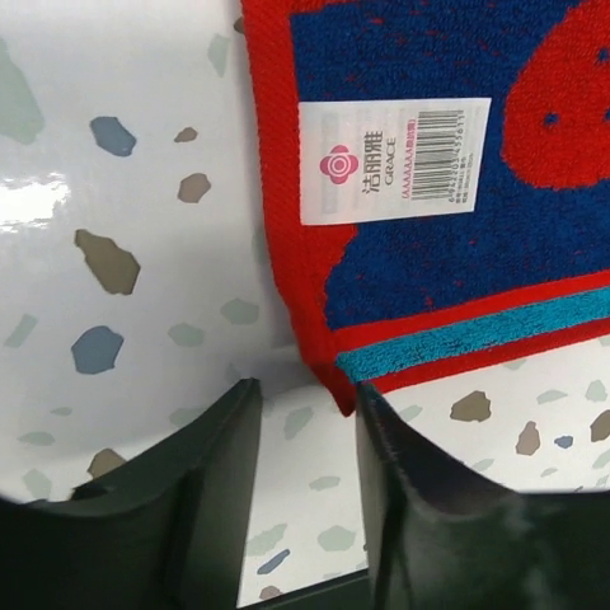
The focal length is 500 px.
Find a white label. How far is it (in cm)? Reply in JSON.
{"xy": [385, 159], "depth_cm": 12.7}
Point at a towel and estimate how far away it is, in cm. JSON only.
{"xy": [595, 234], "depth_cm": 15.8}
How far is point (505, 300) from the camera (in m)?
0.161
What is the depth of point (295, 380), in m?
0.158
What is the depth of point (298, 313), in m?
0.142
